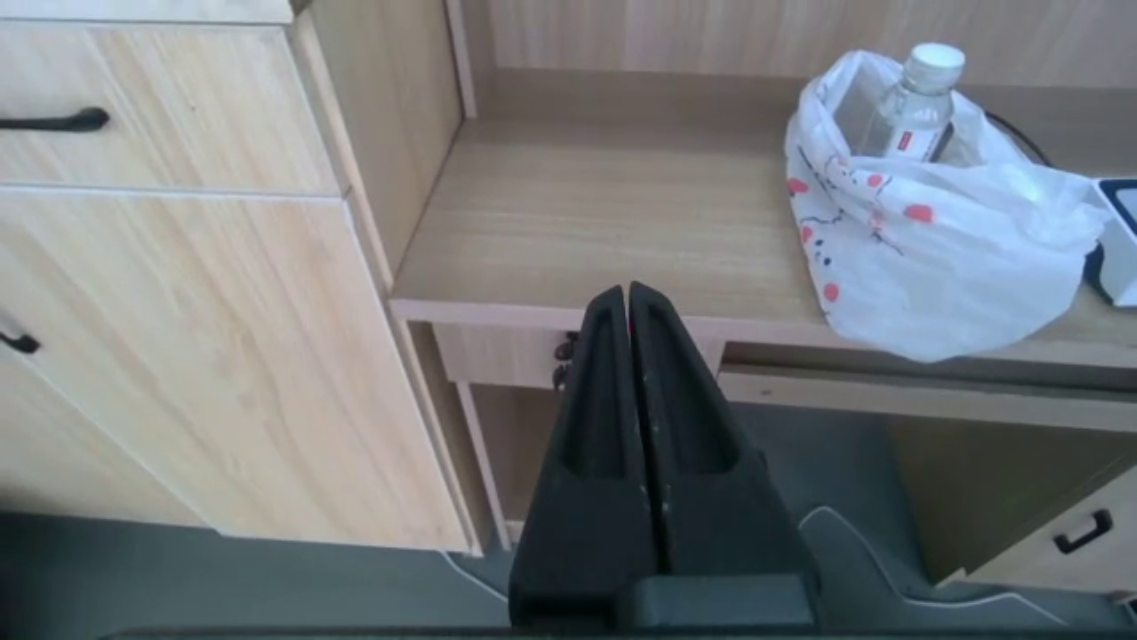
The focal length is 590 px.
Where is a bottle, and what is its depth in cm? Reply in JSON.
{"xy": [906, 132], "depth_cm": 45.2}
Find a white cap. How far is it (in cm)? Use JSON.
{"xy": [933, 68], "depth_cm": 41.5}
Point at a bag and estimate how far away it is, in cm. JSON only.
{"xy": [949, 242], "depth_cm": 42.5}
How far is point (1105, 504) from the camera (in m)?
0.64
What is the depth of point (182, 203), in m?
0.44
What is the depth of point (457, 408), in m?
0.70
